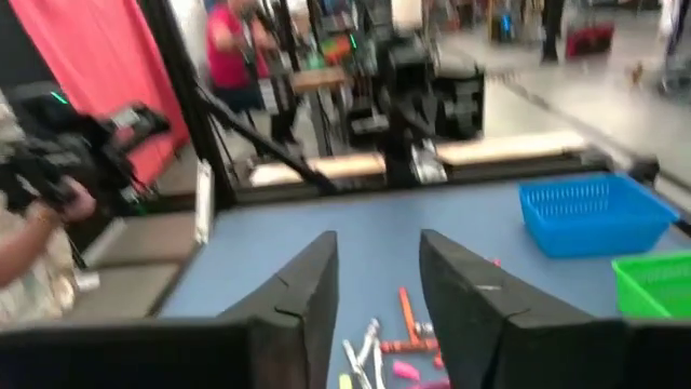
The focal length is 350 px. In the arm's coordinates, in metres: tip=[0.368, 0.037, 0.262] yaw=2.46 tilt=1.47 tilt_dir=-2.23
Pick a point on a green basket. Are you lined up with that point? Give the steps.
Green basket: at (653, 276)
Going straight down, the gripper lands: below the picture
Gap right in the picture ≈ 0.289 m
Gap up in the picture ≈ 0.204 m
Picture right, in the arm's axes = (cos(yaw), sin(yaw)) = (cos(2.46), sin(2.46)) = (-0.777, 0.630)
Picture up, in the arm's axes = (-sin(yaw), cos(yaw)) = (-0.630, -0.777)
Move = gap right · picture right + gap up · picture up = 0.289 · (-0.777, 0.630) + 0.204 · (-0.630, -0.777) = (-0.353, 0.024) m
Goal = tip + move = (0.368, 0.037) + (-0.353, 0.024) = (0.015, 0.061) m
Length of the move = √((-0.353)² + 0.024²) = 0.354 m
Lined up (within 0.02 m)? 0.354 ≥ 0.02, so no
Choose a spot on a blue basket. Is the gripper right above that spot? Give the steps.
Blue basket: at (603, 225)
Going straight down, the gripper lands: below the picture
Gap right in the picture ≈ 0.280 m
Gap up in the picture ≈ 0.276 m
Picture right, in the arm's axes = (cos(yaw), sin(yaw)) = (cos(2.46), sin(2.46)) = (-0.777, 0.630)
Picture up, in the arm's axes = (-sin(yaw), cos(yaw)) = (-0.630, -0.777)
Move = gap right · picture right + gap up · picture up = 0.280 · (-0.777, 0.630) + 0.276 · (-0.630, -0.777) = (-0.391, -0.038) m
Goal = tip + move = (0.368, 0.037) + (-0.391, -0.038) = (-0.023, -0.001) m
Length of the move = √((-0.391)² + (-0.038)²) = 0.393 m
Lined up (within 0.02 m)? 0.393 ≥ 0.02, so no
